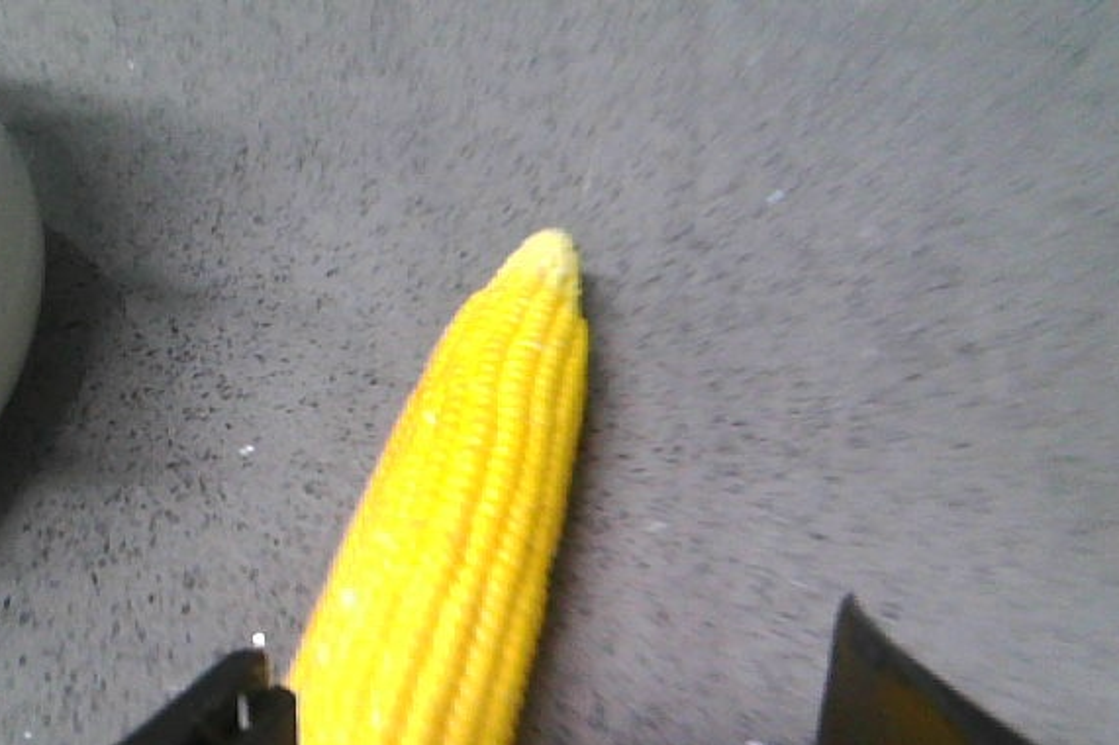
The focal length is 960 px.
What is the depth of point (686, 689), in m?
0.240
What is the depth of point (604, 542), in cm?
26.3
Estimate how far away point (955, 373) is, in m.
0.284
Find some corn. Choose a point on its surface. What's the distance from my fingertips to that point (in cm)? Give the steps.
Where the fingertips would meet: at (559, 712), depth ≈ 11.7 cm
Corn: at (408, 677), depth ≈ 20.0 cm
Forward = object depth - fingertip depth = 20.0 - 11.7 = 8.3 cm
Right of the fingertips ≈ -2.9 cm
Down from the fingertips ≈ 1.5 cm
Total distance = √(forward² + right² + down²) = √(8.3² + (-2.9)² + 1.5²) = 8.9 cm
